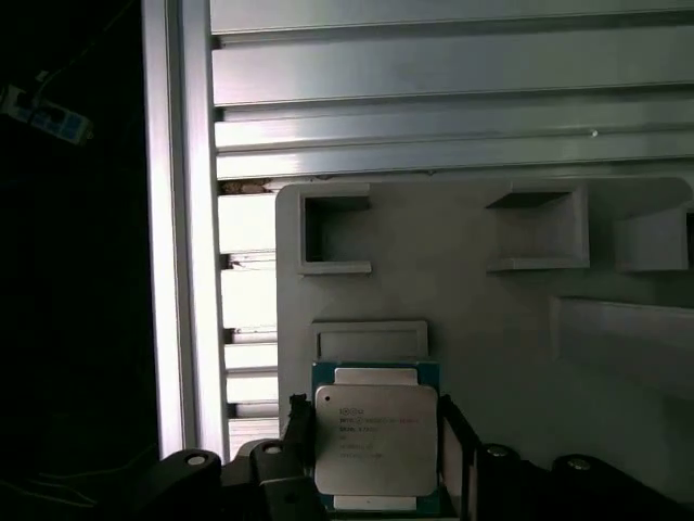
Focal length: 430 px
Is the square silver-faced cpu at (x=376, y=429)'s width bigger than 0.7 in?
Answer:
Yes.
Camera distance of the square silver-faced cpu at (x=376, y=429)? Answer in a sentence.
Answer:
Seen from the camera, the square silver-faced cpu at (x=376, y=429) lies at a depth of 6 in.
